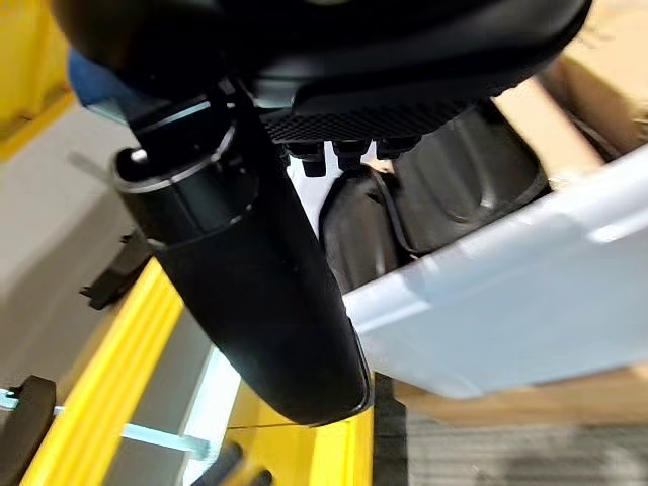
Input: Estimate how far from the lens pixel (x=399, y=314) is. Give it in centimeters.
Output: 21.8 cm
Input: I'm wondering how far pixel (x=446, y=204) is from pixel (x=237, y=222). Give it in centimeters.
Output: 33.1 cm
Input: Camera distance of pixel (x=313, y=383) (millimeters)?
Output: 78 mm
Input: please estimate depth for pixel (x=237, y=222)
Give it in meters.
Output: 0.057 m
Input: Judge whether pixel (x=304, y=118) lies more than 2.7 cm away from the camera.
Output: yes
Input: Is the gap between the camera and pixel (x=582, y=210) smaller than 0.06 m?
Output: no
